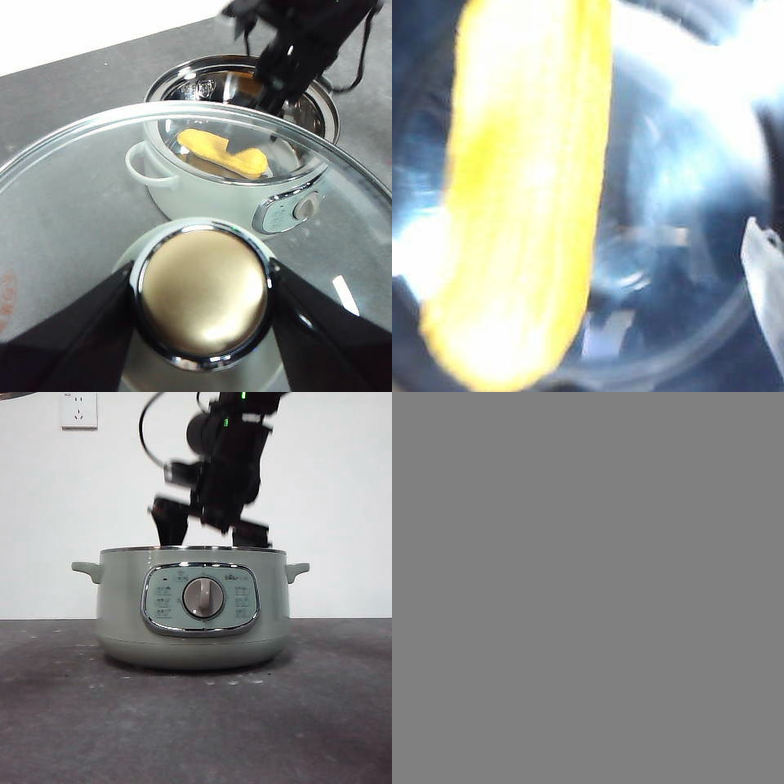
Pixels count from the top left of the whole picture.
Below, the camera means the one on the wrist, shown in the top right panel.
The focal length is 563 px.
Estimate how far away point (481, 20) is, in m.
0.173
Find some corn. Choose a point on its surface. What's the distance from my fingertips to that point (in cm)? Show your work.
Where the fingertips would meet: at (560, 239), depth ≈ 13.4 cm
Corn: at (522, 127), depth ≈ 16.3 cm
Ahead = object depth − fingertip depth = 16.3 − 13.4 = 2.9 cm
Right of the fingertips ≈ -1.1 cm
Down from the fingertips ≈ -2.7 cm
Distance = √(ahead² + right² + down²) = √(2.9² + (-1.1)² + (-2.7)²) = 4.1 cm
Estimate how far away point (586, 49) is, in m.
0.166
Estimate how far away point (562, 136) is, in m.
0.164
